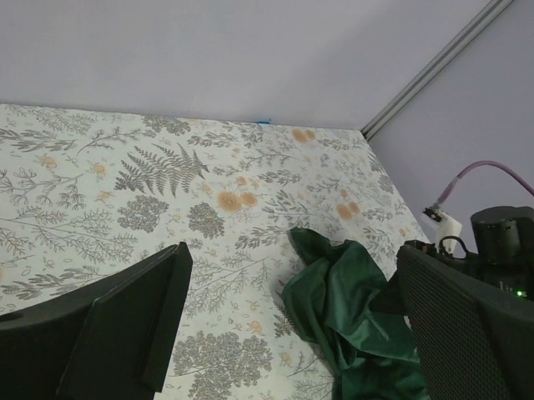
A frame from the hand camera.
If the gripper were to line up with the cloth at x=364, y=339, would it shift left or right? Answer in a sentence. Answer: To grasp the cloth at x=364, y=339, the jaws have to slide right.
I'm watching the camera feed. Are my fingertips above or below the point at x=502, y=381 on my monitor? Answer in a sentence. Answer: In the photo, the fingertips are above the point at x=502, y=381.
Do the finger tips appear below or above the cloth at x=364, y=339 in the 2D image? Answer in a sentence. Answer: In the 2D image, the finger tips are above the cloth at x=364, y=339.
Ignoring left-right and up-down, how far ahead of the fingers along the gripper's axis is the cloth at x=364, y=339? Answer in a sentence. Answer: Along the tool axis, the cloth at x=364, y=339 sits beyond the tool tip by 99 mm.
